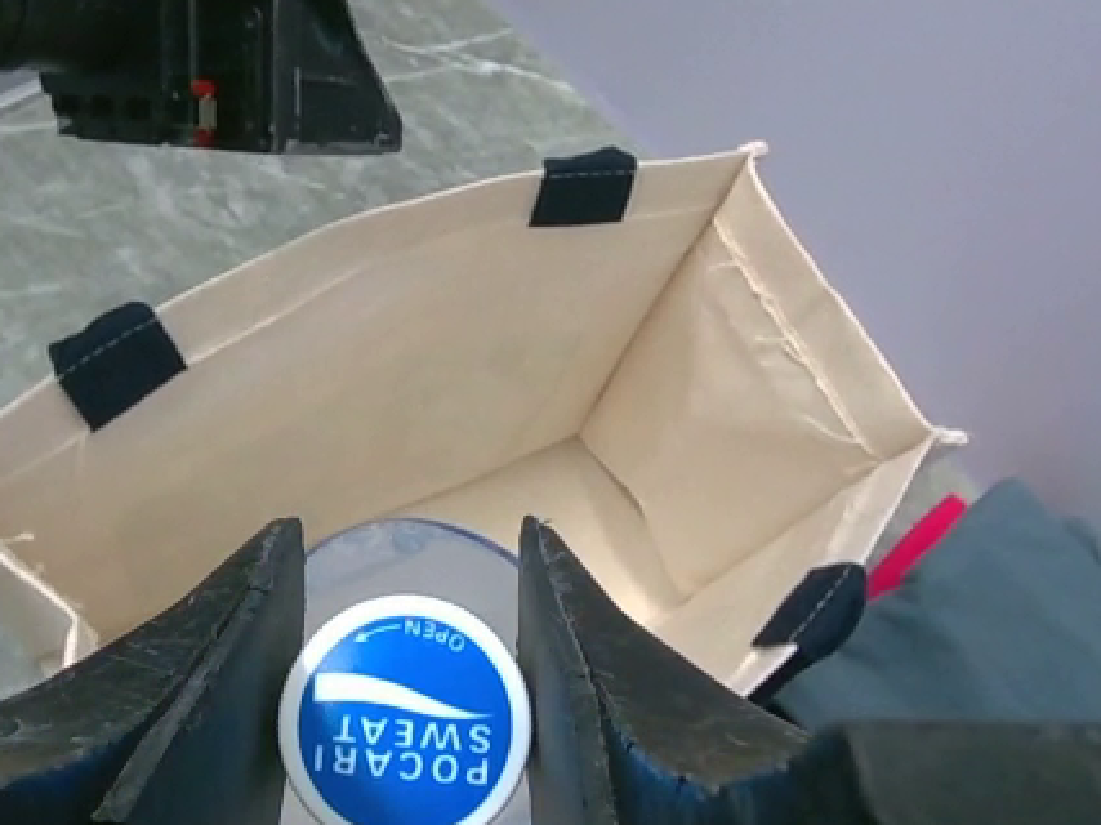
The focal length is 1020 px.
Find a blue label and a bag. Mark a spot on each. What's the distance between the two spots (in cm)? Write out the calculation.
Blue label: pixel (406, 707), depth ~ 11.1 cm
Bag: pixel (599, 346), depth ~ 49.9 cm
Difference in the image plane ~ 10.5 cm
Depth difference = 49.9 - 11.1 = 38.8 cm
Total distance = sqrt(difference in the image plane**2 + depth difference**2) = sqrt(10.5**2 + 38.8**2) = 40.2 cm
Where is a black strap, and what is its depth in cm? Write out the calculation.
Position in the image: (119, 359)
Opposite edges: (65, 393), (163, 330)
Apparent span = sqrt((163 - 65)**2 + (393 - 330)**2) = 117 px
Actual span ~ 3.6 cm
Distance from the camera = focal length * actual span / apparent span = 1020 * 3.6 / 117 = 31.4 cm
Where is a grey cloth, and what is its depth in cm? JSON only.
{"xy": [1019, 625], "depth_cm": 54.7}
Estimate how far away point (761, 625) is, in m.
0.339
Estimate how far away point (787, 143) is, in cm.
64.2
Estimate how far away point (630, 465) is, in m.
0.546
